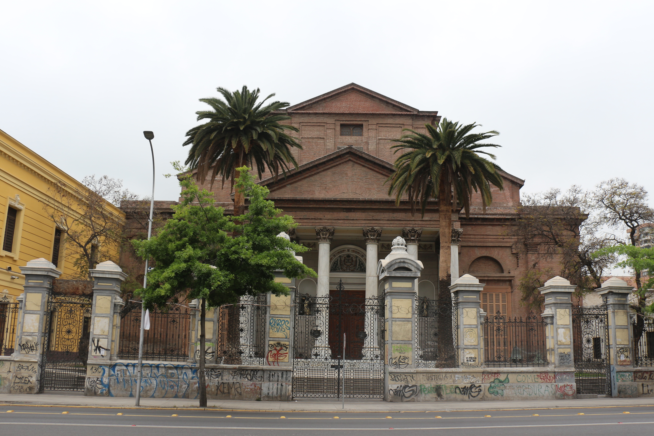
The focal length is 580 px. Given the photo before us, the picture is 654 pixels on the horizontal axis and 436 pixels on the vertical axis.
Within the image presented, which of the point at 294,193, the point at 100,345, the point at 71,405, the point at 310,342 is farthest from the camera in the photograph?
the point at 294,193

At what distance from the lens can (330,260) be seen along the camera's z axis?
1515 inches

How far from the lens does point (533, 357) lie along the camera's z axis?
19734 millimetres

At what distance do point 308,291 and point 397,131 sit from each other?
14.6 m

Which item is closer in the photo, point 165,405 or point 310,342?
point 165,405

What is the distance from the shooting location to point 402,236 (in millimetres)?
35682

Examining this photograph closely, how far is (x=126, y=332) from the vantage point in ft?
108

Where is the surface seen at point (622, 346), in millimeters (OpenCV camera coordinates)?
(9865, 4287, 19016)

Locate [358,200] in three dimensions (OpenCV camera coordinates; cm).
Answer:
(193, -105, 3500)

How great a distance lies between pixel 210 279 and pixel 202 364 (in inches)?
97.1

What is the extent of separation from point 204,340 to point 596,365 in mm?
13547

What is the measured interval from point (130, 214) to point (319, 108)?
15.9m

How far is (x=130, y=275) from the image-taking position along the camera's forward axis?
36.4m

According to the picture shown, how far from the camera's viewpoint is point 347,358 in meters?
27.9

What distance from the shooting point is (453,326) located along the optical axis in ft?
61.2

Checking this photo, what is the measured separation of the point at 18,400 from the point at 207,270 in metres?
6.58

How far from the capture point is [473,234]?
39.0 metres

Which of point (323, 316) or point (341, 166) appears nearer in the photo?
point (323, 316)

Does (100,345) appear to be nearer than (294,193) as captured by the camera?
Yes

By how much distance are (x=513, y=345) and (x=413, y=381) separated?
1796cm

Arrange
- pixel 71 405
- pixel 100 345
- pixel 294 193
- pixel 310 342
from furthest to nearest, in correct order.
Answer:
pixel 294 193, pixel 310 342, pixel 100 345, pixel 71 405

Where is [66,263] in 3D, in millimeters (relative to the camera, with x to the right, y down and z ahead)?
(-16230, 2869, 36664)

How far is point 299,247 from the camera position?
15.7 meters
